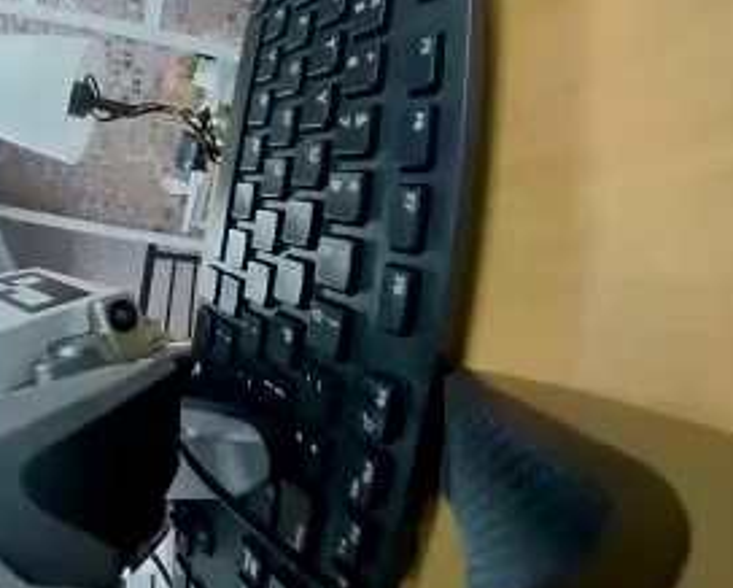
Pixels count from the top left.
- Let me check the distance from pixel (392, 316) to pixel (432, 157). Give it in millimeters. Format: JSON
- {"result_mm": 47}
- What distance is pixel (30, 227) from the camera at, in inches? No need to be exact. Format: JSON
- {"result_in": 109}
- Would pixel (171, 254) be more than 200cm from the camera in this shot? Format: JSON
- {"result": true}
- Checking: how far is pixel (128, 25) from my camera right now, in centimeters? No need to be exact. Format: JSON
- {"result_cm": 95}
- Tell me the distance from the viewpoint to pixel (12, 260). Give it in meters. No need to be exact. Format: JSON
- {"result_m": 3.16}
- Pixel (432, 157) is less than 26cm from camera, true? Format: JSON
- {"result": true}
